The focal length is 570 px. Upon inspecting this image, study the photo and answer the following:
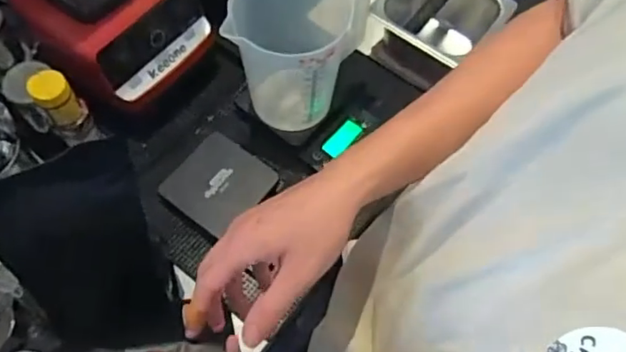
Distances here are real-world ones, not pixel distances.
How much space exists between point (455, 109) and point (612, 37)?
0.539 feet

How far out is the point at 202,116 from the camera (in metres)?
0.89

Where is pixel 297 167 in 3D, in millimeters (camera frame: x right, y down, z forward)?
(-22, -12, 818)

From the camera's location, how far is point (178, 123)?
87.5 centimetres

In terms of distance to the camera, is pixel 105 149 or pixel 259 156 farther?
pixel 259 156

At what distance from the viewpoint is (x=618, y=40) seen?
11.33 inches

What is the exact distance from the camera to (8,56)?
30.66 inches

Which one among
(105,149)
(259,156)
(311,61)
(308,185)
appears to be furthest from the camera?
(259,156)

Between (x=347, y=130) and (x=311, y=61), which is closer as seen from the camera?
(x=311, y=61)

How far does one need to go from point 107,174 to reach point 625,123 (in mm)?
428

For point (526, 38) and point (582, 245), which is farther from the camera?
point (526, 38)

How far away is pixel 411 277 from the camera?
0.45 metres

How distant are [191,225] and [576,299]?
576 mm

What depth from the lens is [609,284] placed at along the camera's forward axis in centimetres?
26.2

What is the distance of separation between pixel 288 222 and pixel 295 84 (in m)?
0.43

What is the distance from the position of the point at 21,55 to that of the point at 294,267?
0.59 meters

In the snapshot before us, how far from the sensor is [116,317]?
71.6cm

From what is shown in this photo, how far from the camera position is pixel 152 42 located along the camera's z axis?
772 millimetres

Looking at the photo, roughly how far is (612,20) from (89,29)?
0.63 m

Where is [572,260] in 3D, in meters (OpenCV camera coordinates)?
(0.131, 0.043, 0.287)

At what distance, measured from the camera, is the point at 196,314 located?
0.45 m

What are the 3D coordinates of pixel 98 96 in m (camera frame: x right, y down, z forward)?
(-0.309, -0.114, 0.822)

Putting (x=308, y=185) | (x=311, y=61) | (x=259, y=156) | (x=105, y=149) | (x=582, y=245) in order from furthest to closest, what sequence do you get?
1. (x=259, y=156)
2. (x=311, y=61)
3. (x=105, y=149)
4. (x=308, y=185)
5. (x=582, y=245)
